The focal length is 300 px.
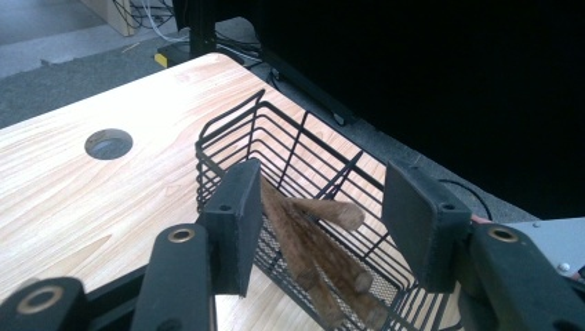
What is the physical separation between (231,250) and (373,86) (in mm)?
1140

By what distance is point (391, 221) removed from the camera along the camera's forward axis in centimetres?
9.8

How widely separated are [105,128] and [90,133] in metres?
0.017

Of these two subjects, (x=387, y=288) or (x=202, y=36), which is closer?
(x=387, y=288)

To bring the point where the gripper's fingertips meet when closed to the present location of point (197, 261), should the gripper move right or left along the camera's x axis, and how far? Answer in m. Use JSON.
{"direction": "left", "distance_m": 0.028}

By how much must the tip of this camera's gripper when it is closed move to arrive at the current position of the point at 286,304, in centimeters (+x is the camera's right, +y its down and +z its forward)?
(-1.6, 12.5, 17.2)

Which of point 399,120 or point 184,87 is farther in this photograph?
point 399,120

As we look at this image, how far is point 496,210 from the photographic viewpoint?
4.479ft

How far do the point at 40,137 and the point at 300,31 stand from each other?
1090 millimetres

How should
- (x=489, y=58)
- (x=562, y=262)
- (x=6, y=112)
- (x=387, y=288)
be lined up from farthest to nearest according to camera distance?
(x=6, y=112), (x=489, y=58), (x=387, y=288), (x=562, y=262)

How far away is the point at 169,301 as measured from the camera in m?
0.050

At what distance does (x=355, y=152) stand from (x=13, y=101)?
127.6cm

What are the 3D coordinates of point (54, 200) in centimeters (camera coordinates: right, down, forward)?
(-23.7, 3.5, 29.4)

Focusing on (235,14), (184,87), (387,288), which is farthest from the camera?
(235,14)

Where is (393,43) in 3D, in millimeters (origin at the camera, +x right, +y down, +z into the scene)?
(338, -409, 1000)

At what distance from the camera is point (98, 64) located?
128.6 centimetres

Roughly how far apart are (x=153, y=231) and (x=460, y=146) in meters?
1.010

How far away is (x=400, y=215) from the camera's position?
9.1 cm

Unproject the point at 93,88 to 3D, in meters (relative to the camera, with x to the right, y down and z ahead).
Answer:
(-0.801, -0.306, 1.188)

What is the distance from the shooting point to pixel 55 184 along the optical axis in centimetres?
30.4

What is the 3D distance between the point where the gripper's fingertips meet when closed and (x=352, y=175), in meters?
0.304

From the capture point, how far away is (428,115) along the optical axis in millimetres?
1025

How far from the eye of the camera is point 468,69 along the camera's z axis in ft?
2.899

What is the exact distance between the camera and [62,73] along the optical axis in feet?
3.949

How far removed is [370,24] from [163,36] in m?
1.054

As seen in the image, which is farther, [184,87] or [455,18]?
[455,18]

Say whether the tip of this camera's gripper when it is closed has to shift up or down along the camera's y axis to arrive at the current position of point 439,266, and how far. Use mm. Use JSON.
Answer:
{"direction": "down", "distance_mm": 19}
